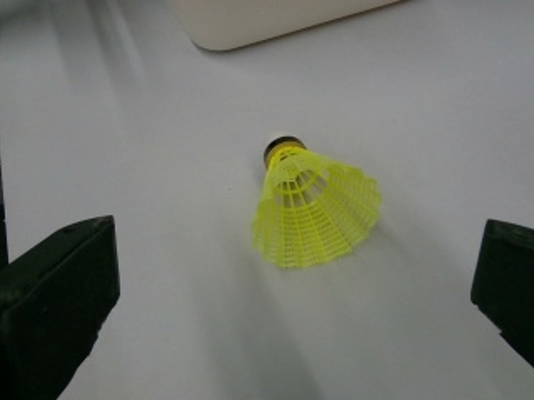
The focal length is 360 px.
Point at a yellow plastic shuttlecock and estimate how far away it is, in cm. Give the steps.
Pixel: (316, 219)
Opposite edges: (280, 266), (333, 160)
Size in the image = sqrt((333 - 280)**2 + (266 - 160)**2) = 119 px
True size ~ 6.3 cm
Depth = focal length * true size / size in the image = 360 * 6.3 / 119 = 19.1 cm
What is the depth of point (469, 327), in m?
0.171
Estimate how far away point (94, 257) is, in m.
0.077
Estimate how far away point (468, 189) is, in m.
0.216
